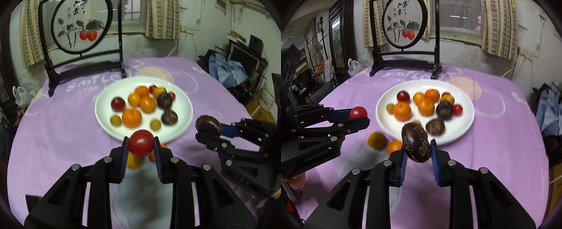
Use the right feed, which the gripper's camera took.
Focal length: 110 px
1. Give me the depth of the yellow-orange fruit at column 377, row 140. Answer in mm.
201
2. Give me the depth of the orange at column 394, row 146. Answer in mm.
189
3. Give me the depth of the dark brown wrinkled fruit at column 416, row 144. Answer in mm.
96
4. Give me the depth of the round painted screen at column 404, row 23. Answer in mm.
334
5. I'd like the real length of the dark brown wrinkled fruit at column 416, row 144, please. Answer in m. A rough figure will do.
0.04
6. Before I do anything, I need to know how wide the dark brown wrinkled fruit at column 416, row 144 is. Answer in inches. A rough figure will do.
1
